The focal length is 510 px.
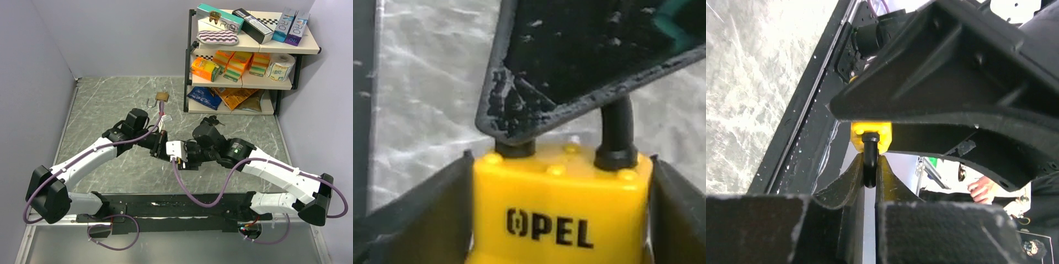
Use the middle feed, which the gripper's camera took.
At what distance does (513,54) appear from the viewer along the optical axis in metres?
0.114

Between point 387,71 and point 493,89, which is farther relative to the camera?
point 387,71

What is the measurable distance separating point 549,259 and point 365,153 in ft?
0.779

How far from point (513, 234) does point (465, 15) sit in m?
0.236

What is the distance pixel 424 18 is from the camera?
0.332 m

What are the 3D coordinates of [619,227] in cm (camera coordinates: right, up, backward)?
(2.1, -2.2, -11.9)

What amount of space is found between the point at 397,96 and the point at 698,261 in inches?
10.89

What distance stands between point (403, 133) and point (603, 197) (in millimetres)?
240

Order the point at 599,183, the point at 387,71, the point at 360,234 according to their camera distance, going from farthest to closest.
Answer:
the point at 387,71 → the point at 599,183 → the point at 360,234

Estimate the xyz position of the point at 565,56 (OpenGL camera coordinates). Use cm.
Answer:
(0.8, 1.7, -11.1)

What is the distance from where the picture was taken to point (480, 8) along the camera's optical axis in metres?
0.338

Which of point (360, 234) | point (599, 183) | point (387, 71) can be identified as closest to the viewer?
point (360, 234)

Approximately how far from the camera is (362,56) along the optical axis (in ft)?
1.081

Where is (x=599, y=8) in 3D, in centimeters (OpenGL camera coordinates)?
(1.5, 2.6, -10.4)

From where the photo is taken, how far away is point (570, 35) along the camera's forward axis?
10.9cm

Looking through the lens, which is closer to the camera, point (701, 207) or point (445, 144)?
point (701, 207)

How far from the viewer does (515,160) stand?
0.417 feet

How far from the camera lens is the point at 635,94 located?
1.197 ft

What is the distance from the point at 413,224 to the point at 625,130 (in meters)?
0.054

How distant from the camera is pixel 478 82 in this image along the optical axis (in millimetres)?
342

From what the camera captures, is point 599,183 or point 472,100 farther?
point 472,100

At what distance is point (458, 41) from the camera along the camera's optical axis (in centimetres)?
33.7

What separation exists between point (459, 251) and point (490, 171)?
0.95 inches
